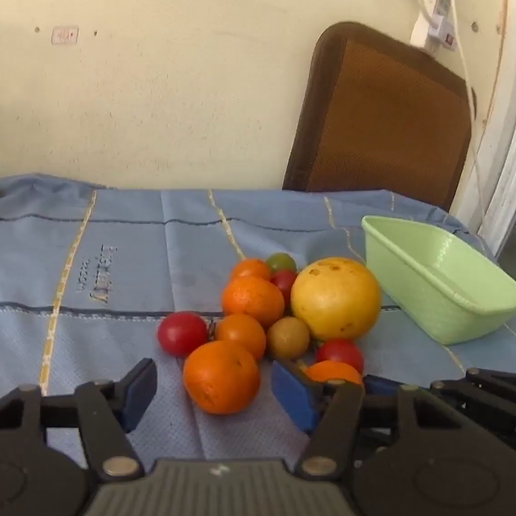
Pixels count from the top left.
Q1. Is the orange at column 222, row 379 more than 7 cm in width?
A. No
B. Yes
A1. A

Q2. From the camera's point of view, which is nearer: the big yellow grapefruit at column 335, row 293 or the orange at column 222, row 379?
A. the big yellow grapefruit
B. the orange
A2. B

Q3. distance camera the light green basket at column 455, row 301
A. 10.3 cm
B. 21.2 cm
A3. B

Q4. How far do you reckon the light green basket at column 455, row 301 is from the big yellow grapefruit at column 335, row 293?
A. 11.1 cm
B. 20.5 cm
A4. A

